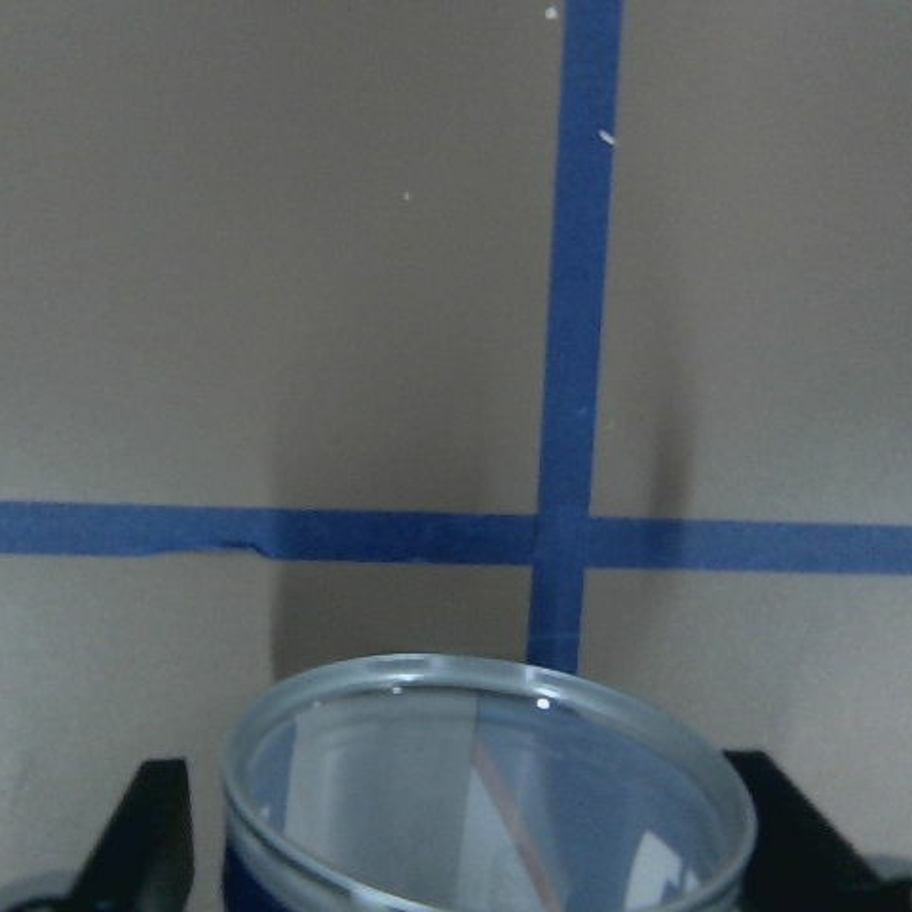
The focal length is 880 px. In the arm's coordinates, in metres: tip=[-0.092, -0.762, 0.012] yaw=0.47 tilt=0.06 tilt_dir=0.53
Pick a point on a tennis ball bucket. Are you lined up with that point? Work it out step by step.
Tennis ball bucket: at (401, 783)
Where the gripper would land: (448, 776)
Offset right in the picture ≈ -0.008 m
Offset up in the picture ≈ 0.001 m
Picture right, in the arm's axes = (cos(yaw), sin(yaw)) = (cos(0.47), sin(0.47)) = (0.892, 0.453)
Picture up, in the arm's axes = (-sin(yaw), cos(yaw)) = (-0.453, 0.892)
Move = offset right × picture right + offset up × picture up = -0.008 × (0.892, 0.453) + 0.001 × (-0.453, 0.892) = (-0.008, -0.003) m
Target = tip + move = (-0.092, -0.762) + (-0.008, -0.003) = (-0.100, -0.765) m
Distance to move = √((-0.008)² + (-0.003)²) = 0.009 m
Lined up (within 0.02 m)? 0.009 < 0.02, so yes
